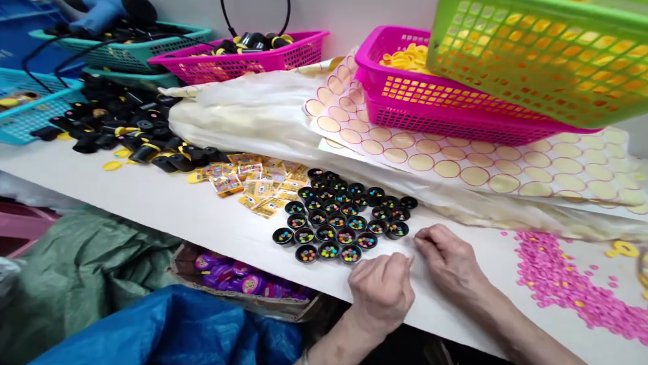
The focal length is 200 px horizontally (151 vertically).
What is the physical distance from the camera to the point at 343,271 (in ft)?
1.00

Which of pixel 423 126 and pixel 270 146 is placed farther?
pixel 270 146

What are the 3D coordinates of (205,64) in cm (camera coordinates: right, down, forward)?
(-23.2, -30.9, 40.9)

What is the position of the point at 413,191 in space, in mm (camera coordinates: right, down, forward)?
(147, 19, 315)

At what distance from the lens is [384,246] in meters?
0.33

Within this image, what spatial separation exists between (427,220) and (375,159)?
18.0 centimetres

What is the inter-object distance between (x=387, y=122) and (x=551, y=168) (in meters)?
0.28

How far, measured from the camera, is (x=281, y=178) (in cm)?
42.5

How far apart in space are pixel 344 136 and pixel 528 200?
1.078 ft

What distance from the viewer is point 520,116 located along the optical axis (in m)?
0.23

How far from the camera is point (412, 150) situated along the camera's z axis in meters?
0.32

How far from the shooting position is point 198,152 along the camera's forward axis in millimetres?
443

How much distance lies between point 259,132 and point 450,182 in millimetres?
364

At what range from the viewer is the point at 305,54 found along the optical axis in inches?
16.19

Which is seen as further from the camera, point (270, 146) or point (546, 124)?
point (270, 146)

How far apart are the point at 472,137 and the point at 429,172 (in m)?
0.11

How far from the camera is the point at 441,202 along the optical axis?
31.6cm

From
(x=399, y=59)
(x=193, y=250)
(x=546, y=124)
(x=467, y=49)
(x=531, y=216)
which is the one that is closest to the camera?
(x=467, y=49)

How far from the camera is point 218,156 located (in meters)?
0.44

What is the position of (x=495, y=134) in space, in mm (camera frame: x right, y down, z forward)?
(269, -101, 283)

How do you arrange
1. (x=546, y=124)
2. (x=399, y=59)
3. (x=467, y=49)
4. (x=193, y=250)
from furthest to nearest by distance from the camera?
(x=193, y=250) → (x=399, y=59) → (x=546, y=124) → (x=467, y=49)

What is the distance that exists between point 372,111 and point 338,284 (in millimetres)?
352

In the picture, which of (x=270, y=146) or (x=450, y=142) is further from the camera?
(x=270, y=146)
